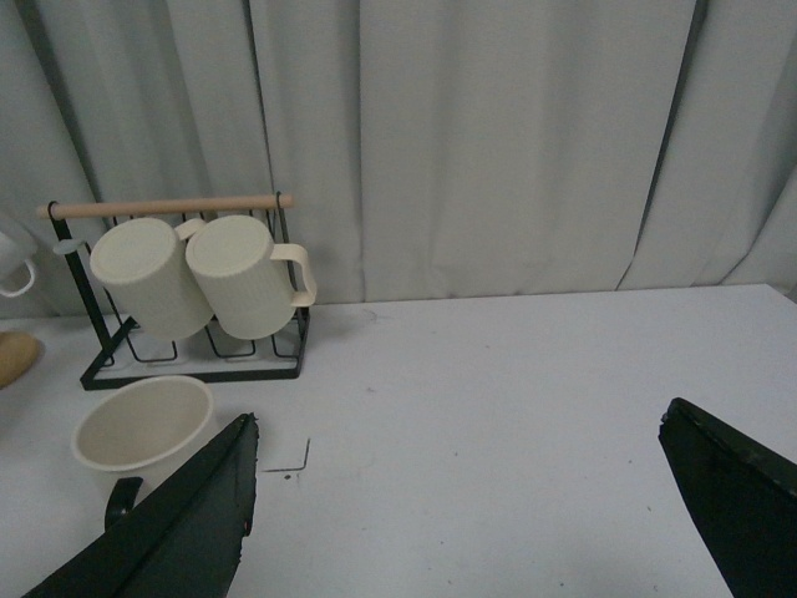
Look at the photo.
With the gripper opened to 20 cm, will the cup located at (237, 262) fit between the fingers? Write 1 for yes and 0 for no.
1
